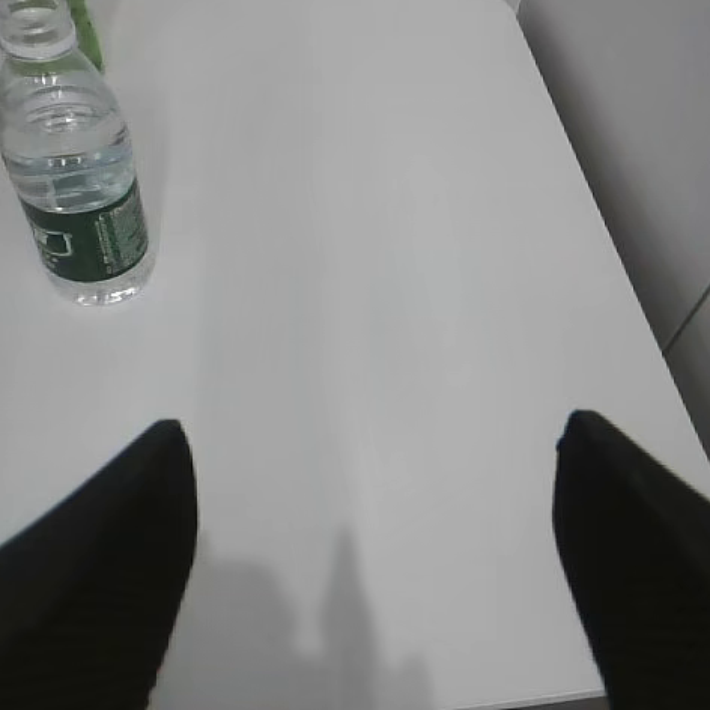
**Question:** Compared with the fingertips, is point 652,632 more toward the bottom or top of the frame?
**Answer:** Bottom.

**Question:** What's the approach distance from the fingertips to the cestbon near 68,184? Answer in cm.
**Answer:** 25 cm.

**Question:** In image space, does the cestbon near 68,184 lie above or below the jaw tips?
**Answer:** Above.

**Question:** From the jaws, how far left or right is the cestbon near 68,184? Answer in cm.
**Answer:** 14 cm to the left.

